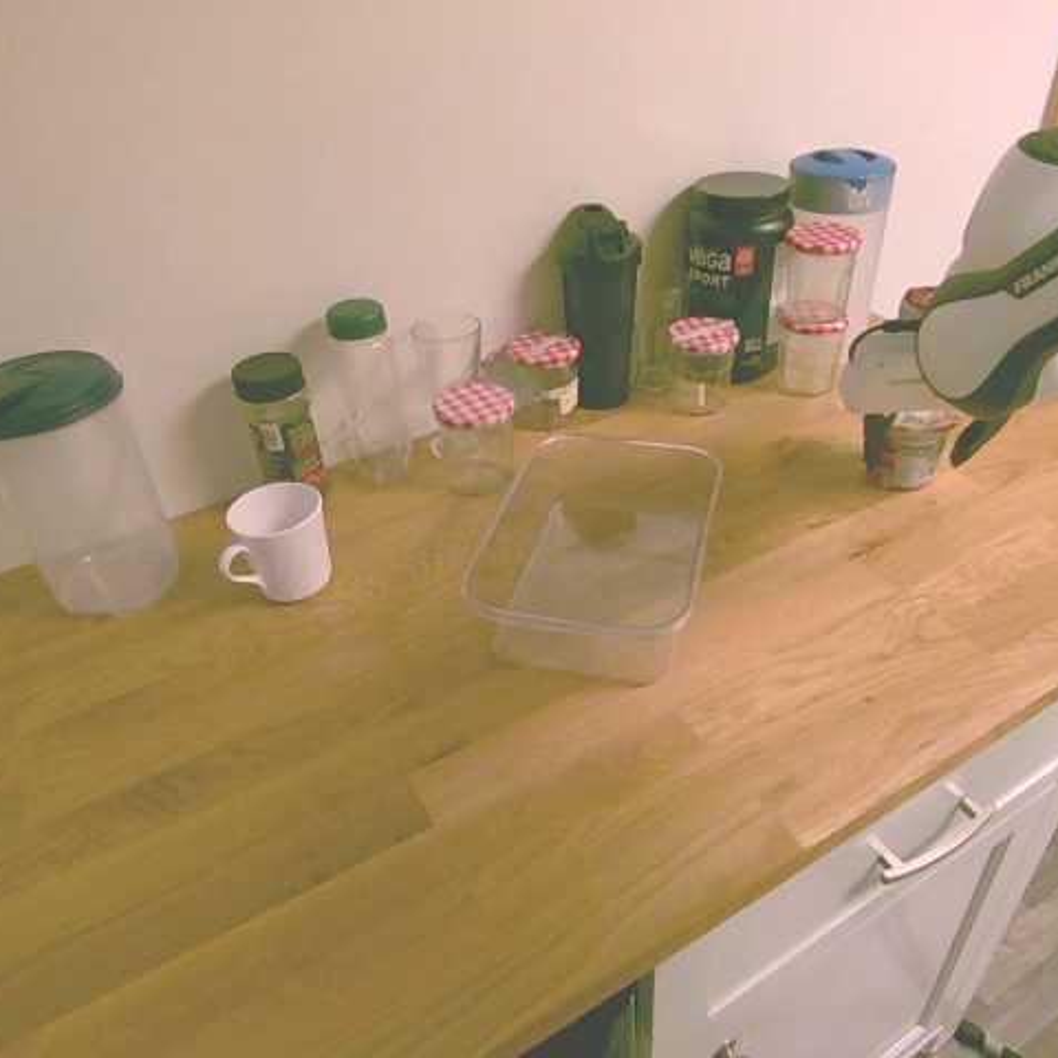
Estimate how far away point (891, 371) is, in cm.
74.0
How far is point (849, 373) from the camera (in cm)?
76.2
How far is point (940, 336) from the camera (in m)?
0.577
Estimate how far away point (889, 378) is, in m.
0.750
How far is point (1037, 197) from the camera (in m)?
0.588
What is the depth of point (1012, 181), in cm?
59.8
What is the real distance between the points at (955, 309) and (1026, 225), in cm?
10.2
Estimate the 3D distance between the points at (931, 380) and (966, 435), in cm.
28.2
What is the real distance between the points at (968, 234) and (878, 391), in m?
0.150
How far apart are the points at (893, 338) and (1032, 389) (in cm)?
18.4
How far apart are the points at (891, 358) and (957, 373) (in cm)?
16.1
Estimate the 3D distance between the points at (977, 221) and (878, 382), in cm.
15.3
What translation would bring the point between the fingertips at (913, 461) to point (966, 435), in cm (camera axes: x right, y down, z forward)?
3.9, -2.3, -2.8
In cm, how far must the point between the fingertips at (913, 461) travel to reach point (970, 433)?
5.9
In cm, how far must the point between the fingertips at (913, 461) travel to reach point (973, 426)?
6.5
